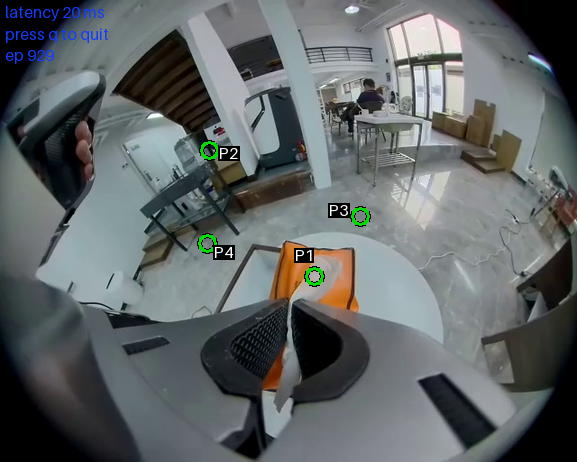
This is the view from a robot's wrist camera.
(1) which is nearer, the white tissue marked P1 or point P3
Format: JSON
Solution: {"result": "white tissue marked P1"}
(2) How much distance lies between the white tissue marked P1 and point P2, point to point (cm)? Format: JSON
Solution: {"result_cm": 284}
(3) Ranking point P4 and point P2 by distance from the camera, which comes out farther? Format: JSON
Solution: {"result": "point P2"}
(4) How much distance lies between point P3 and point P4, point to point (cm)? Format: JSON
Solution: {"result_cm": 187}
